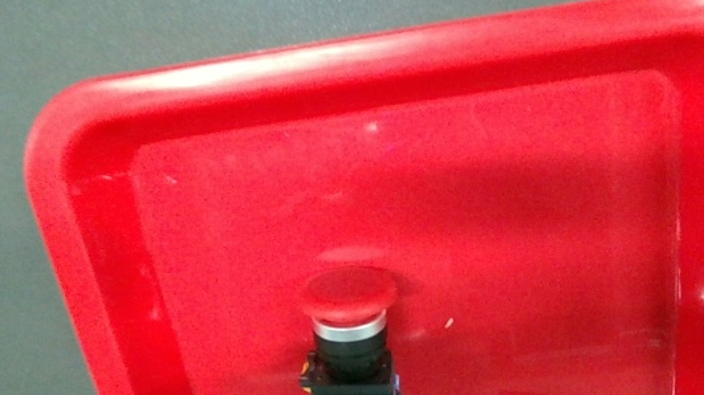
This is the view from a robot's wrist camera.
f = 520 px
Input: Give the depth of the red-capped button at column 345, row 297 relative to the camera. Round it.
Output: ~19 centimeters
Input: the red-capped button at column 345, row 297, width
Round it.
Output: ~4 centimeters
